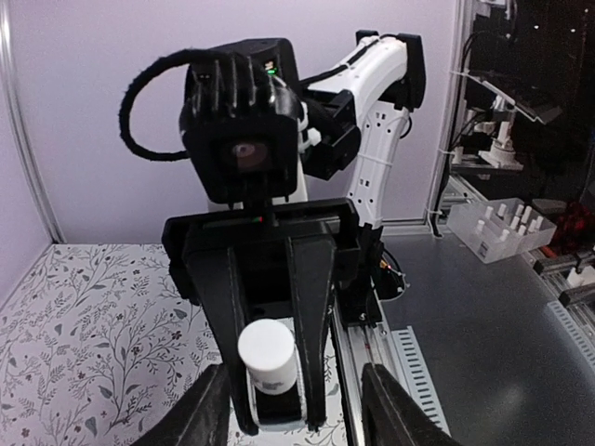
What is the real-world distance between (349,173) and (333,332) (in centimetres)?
34.1

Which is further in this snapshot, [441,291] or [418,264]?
[418,264]

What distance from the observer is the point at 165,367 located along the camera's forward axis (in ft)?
1.39

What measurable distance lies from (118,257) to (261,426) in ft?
2.20

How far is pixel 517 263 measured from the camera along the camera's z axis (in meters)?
0.62

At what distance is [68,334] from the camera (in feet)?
1.48

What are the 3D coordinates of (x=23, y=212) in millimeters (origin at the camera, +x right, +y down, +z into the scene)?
(-687, -16, 602)

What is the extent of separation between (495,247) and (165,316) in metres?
0.69

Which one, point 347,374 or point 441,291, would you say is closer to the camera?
point 347,374

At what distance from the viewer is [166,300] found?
0.55 meters

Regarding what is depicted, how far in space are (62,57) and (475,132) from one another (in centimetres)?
138.2

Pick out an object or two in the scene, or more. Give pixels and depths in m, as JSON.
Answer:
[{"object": "small dark bottle", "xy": [275, 404], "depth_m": 0.099}]

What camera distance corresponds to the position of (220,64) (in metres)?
0.09

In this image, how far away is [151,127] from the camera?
61.0cm

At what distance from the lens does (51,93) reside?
0.54 meters

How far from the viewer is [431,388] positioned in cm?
38.7

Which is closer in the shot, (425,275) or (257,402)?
(257,402)

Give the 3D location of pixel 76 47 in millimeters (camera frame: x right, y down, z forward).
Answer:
(-469, -367, 502)
